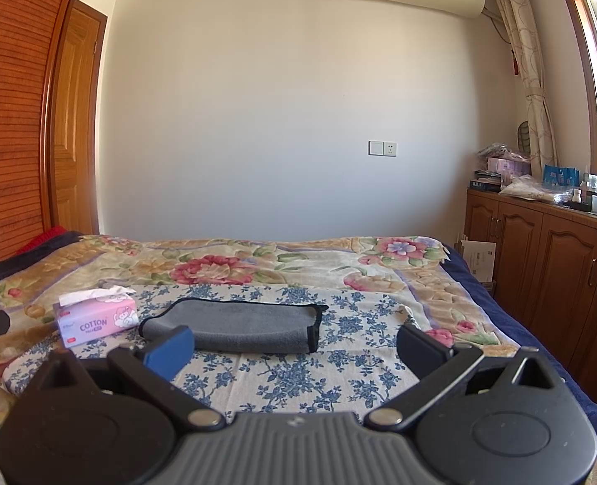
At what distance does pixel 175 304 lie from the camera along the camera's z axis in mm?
577

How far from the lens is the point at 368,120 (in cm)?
168.2

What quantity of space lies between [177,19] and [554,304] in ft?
8.53

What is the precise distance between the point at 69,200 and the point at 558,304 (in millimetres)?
2602

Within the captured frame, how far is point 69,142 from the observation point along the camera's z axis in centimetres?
147.2

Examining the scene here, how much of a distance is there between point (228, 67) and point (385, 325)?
1742 mm

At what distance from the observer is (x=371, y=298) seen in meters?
0.65

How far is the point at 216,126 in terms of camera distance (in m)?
1.72

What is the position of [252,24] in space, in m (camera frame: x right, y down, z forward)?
(-0.284, -1.365, 1.556)

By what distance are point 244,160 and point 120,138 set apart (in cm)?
90.5

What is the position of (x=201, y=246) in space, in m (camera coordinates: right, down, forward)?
(-0.349, 0.011, 1.079)

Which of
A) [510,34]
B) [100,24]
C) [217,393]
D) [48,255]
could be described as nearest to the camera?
[217,393]

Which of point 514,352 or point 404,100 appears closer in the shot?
point 514,352

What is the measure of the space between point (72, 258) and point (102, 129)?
1408 millimetres

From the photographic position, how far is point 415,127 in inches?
65.86

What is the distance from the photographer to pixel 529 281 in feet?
3.54

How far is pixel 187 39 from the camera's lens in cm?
158.2

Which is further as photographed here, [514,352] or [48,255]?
[48,255]

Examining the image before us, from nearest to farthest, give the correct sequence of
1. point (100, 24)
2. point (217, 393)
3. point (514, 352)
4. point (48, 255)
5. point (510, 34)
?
1. point (217, 393)
2. point (514, 352)
3. point (48, 255)
4. point (510, 34)
5. point (100, 24)

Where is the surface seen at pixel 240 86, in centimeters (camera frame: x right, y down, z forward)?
(-34.6, -94.0, 166.0)

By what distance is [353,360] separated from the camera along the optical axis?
423mm

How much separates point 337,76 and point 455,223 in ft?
3.81
